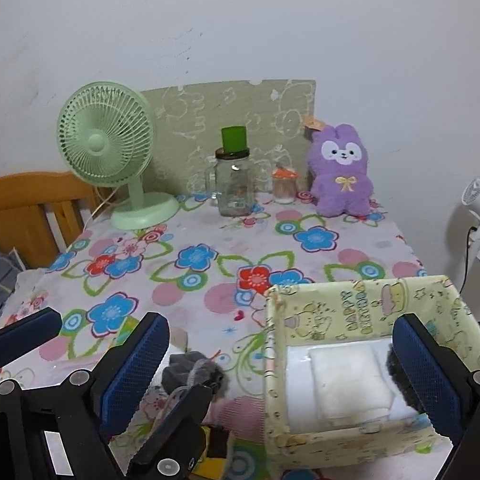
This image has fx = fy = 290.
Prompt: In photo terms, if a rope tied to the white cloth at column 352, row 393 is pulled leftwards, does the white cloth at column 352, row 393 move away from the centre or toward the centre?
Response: toward the centre

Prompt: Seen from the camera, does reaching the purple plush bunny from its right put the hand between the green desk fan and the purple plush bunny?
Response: no

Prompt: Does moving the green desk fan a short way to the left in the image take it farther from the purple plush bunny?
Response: yes

